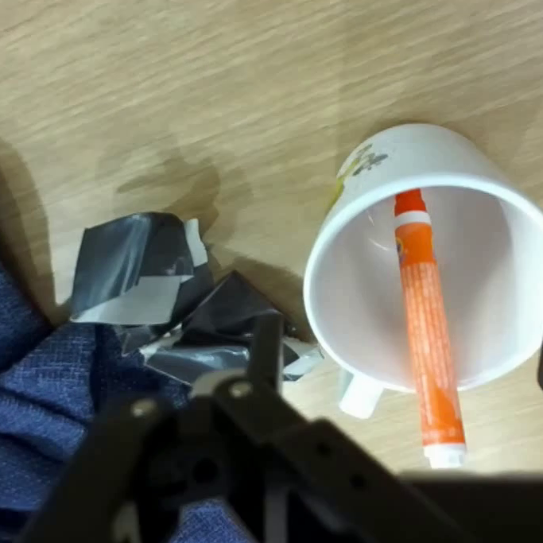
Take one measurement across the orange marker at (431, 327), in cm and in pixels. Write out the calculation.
True span ≈ 1.6 cm
Opposite edges: (407, 332), (448, 325)
Span in the image = √((448 - 407)² + (332 - 325)²) = 42 px
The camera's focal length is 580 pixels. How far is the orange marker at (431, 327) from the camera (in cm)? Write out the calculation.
Depth = focal length × true span / span in the image = 580 × 1.6 / 42 = 22.1 cm
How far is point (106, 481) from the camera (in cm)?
9.2
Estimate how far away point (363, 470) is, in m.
0.09
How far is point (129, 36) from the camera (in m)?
0.25
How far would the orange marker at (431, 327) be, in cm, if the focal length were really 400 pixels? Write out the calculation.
Depth = focal length × true span / span in the image = 400 × 1.6 / 42 = 15.2 cm
